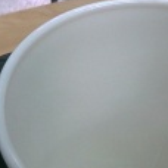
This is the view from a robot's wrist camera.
Input: what depth is the point at (165, 16) at
Output: 86 mm
Input: what depth is the point at (114, 49) at
Output: 91 mm
Input: what depth is the point at (65, 83) at
Output: 90 mm
Input: what depth is the point at (98, 99) at
Output: 99 mm
Input: what depth is the point at (99, 67) at
Output: 93 mm
Input: what depth is the point at (153, 22) at
Output: 88 mm
Input: Please tell me the depth of the point at (165, 86) as seen from the camera.
Output: 97 mm
